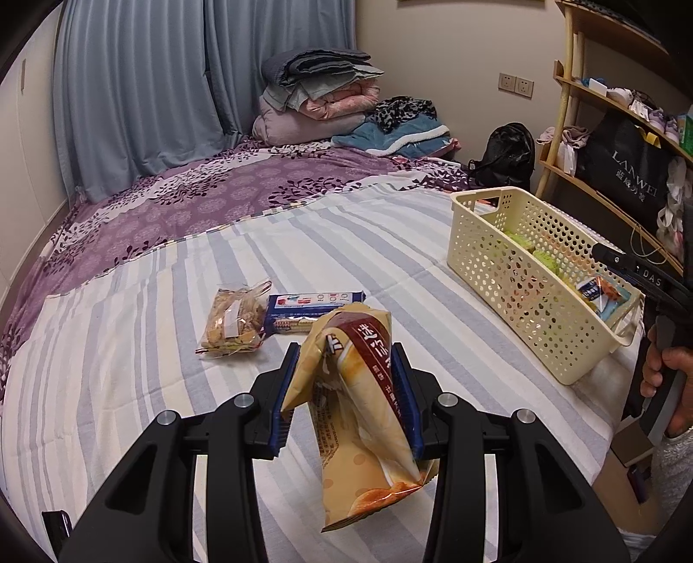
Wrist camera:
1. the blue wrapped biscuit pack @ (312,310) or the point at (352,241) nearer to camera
blue wrapped biscuit pack @ (312,310)
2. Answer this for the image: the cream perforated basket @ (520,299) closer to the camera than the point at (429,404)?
No
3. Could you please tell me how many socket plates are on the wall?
There are two socket plates on the wall.
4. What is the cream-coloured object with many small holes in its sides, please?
It is a plastic basket.
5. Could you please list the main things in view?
In view are a yellowish packet held by a black gripper, a clear packet, a blue pack, a cream basket, a bed with striped and purple bedding, folded bedding, curtains and a shelf with various items.
